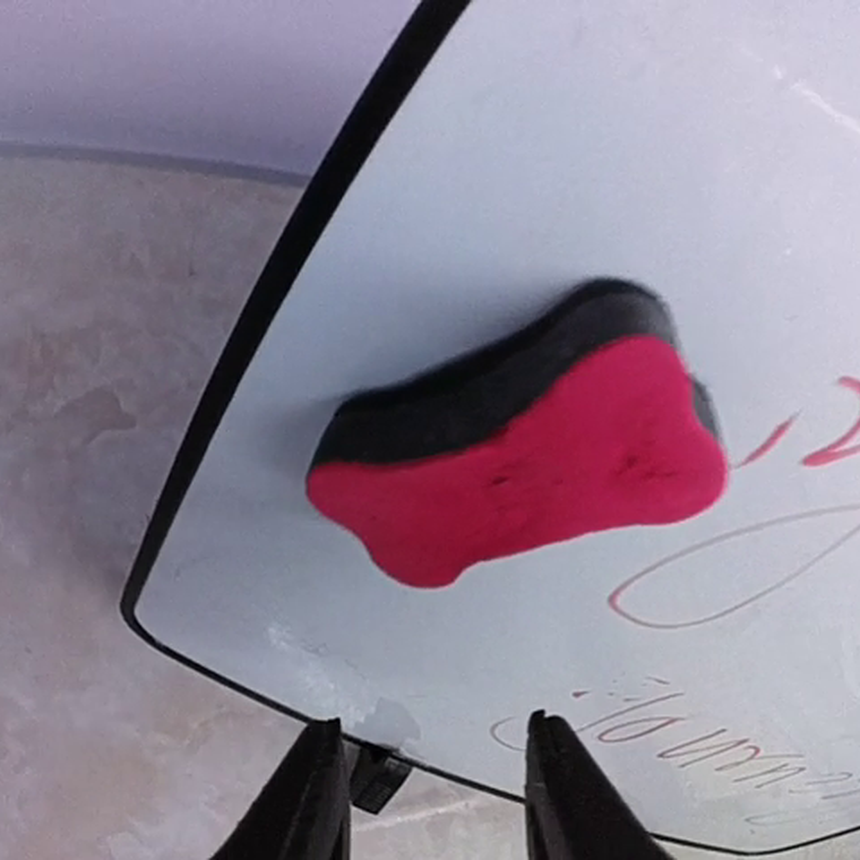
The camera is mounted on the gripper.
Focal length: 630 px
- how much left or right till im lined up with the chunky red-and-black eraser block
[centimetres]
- 2.0 cm to the right
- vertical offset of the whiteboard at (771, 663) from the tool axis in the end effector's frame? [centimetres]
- 4.4 cm down
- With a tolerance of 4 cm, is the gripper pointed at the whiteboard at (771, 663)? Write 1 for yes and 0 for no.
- 0
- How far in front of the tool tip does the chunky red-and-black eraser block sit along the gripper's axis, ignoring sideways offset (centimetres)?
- 2.1 cm
